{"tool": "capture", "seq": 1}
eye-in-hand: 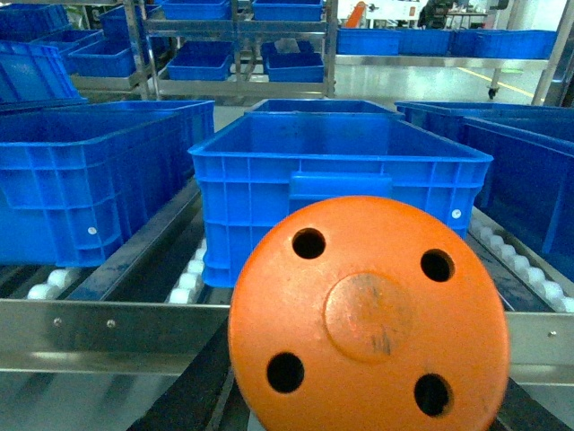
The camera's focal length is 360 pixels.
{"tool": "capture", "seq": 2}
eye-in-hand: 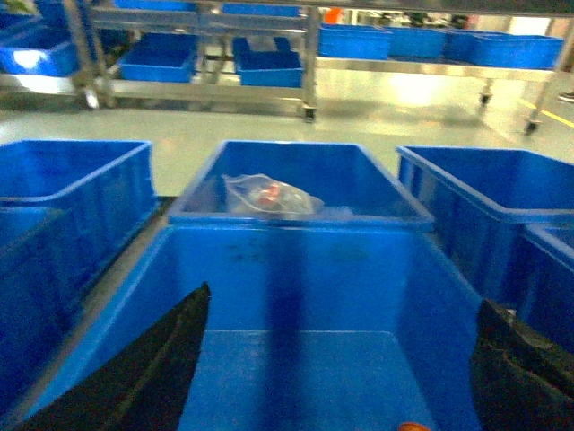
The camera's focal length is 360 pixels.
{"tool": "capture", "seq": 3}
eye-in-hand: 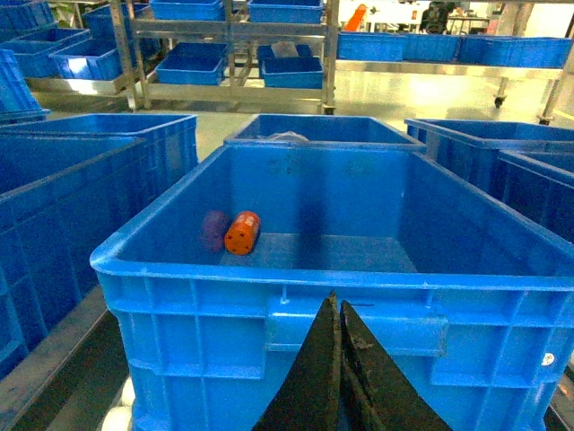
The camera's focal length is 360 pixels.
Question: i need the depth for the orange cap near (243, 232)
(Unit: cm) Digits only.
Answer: 53.6

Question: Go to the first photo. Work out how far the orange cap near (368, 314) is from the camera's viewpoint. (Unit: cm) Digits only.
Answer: 7.6

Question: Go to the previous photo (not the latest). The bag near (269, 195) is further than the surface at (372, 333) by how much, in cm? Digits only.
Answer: 21.9

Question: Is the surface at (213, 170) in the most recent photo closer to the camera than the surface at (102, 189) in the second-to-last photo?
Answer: yes

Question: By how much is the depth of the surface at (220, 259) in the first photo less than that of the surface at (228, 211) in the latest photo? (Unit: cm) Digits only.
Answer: 16.6

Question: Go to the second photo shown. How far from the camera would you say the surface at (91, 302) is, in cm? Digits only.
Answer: 53.6

